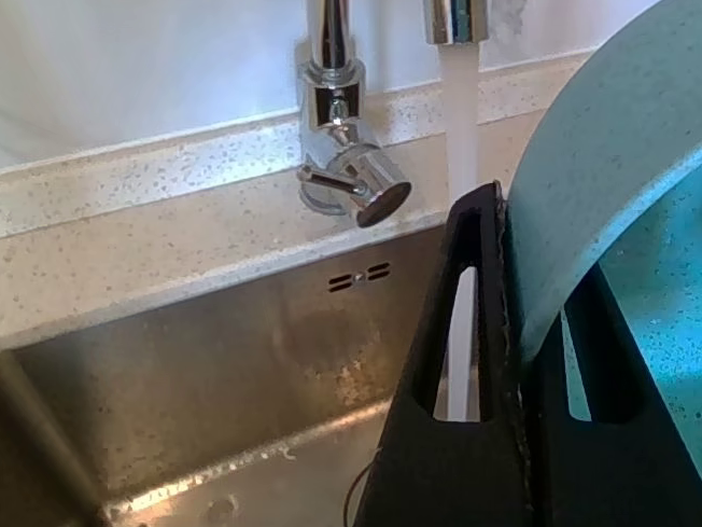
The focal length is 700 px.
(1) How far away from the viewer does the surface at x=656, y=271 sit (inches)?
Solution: 6.3 inches
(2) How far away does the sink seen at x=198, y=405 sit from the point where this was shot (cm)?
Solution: 58.1 centimetres
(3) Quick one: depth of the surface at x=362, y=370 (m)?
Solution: 0.636 metres
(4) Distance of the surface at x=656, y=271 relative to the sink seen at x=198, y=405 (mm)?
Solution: 477 millimetres
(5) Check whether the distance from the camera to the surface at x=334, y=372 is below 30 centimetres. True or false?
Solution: False
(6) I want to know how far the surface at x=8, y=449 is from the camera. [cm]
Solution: 45.1 centimetres
